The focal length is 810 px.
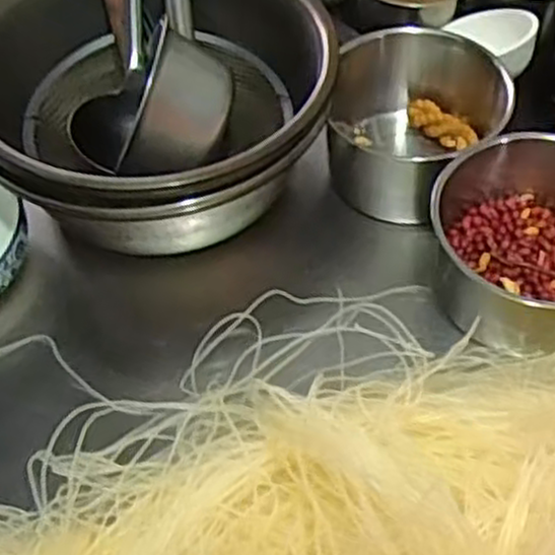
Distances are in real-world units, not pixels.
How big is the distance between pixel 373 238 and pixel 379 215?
0.023 meters

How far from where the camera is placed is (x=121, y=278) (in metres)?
0.735

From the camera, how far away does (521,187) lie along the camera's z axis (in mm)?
731

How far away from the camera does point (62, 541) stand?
0.483 meters

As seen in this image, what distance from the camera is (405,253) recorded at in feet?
2.434

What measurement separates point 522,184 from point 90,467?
0.447 m

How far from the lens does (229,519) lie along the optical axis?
46.6 cm

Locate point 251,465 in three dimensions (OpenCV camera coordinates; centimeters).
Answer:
(-1.6, 11.4, 49.2)

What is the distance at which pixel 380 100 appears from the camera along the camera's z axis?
823mm

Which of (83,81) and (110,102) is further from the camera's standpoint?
(83,81)

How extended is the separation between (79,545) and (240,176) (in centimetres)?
29.4

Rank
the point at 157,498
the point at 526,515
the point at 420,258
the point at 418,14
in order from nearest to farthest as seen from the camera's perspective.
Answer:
the point at 526,515 < the point at 157,498 < the point at 420,258 < the point at 418,14

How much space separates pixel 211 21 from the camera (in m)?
0.803

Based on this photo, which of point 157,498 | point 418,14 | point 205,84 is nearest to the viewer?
point 157,498

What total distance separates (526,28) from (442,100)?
0.104 m

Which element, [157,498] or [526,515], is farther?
[157,498]

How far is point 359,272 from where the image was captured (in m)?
0.738

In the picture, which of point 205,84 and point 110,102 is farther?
point 110,102

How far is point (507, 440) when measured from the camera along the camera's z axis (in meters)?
0.513

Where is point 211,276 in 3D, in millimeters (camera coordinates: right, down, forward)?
(-59, -1, 731)

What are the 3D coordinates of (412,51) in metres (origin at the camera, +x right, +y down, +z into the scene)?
(0.133, -0.222, 0.794)

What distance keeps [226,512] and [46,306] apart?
1.110ft

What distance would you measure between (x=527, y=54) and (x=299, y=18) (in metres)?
0.218
